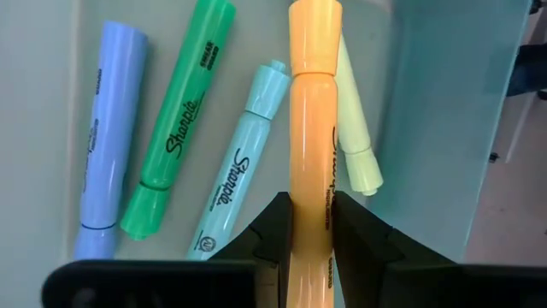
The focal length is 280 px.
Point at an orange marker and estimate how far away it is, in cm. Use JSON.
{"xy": [314, 14], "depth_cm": 8.6}
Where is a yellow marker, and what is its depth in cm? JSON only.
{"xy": [363, 169], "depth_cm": 15.7}
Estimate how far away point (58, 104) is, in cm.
13.1
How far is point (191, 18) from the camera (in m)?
0.125
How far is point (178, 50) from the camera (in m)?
0.139
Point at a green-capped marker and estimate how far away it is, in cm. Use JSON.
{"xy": [214, 15], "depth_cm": 12.3}
